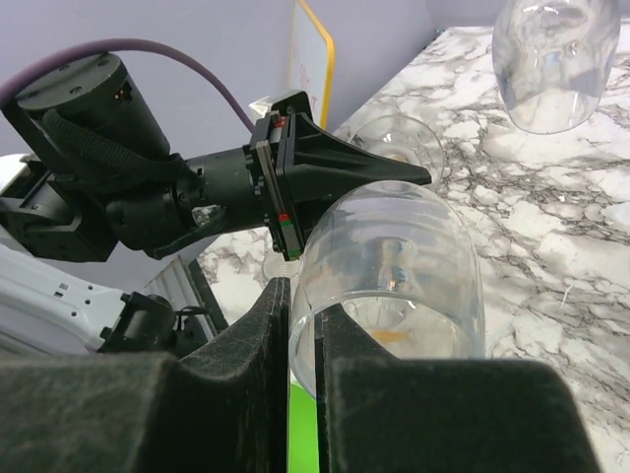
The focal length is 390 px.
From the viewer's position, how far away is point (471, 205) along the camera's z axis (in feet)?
1.572

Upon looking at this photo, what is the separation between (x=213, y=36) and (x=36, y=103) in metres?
0.542

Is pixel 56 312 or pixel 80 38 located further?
pixel 80 38

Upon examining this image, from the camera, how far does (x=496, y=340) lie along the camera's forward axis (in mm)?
362

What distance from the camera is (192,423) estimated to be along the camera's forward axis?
0.144ft

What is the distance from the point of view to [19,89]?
0.197 m

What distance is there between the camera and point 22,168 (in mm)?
268

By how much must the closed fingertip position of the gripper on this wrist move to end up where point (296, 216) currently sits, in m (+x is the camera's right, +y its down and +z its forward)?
(-0.007, -0.033, 0.078)

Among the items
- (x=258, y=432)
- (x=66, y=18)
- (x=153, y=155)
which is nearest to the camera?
(x=258, y=432)

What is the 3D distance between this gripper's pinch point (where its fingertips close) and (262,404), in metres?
0.079

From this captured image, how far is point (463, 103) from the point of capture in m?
0.617

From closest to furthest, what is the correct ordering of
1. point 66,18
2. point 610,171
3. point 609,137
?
point 610,171 < point 609,137 < point 66,18

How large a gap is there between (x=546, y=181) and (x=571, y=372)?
225 millimetres

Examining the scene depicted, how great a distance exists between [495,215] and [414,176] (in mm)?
280

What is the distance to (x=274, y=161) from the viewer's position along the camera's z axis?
0.735 feet

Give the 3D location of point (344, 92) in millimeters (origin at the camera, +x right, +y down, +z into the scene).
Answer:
(55, -310, 812)

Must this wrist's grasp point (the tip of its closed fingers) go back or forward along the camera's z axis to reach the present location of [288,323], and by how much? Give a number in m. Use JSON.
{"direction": "back", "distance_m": 0.032}

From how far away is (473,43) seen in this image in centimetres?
71.2

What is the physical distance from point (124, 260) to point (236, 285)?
267mm

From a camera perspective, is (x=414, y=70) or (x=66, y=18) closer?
(x=66, y=18)

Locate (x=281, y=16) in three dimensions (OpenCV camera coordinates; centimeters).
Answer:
(-6.7, -40.2, 69.1)

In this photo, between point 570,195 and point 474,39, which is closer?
point 570,195

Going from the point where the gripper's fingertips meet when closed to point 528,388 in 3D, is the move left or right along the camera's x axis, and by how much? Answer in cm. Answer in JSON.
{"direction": "right", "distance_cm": 2.3}

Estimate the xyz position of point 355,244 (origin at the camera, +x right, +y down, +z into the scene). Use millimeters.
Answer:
(13, 2, 129)

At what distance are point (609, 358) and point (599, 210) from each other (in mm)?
157

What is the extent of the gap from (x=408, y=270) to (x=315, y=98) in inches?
14.64

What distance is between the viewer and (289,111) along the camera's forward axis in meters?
0.321
